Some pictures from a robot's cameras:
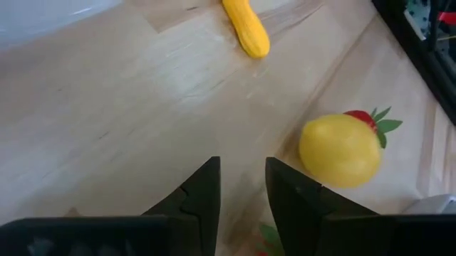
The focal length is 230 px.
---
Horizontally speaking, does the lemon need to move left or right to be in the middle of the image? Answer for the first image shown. left
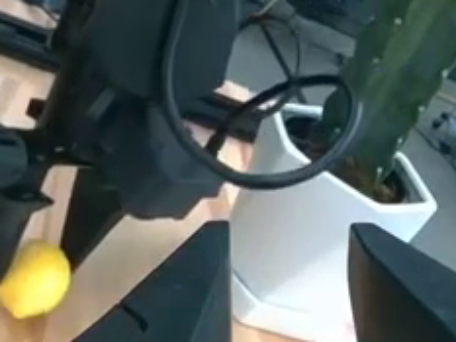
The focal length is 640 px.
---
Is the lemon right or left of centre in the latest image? left
